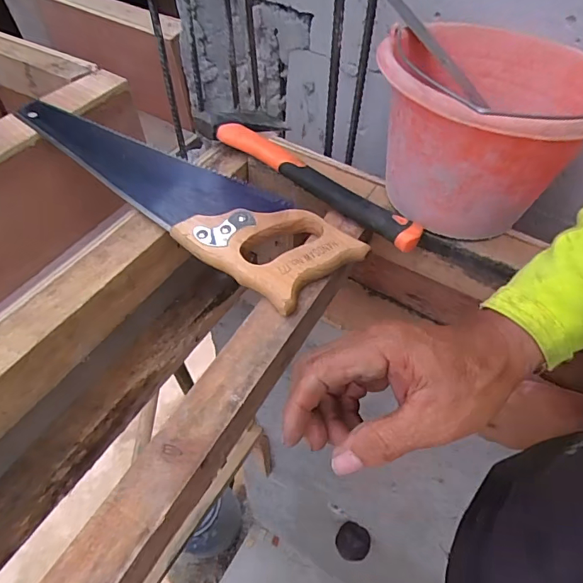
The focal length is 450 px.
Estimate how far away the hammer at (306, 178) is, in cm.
56.5
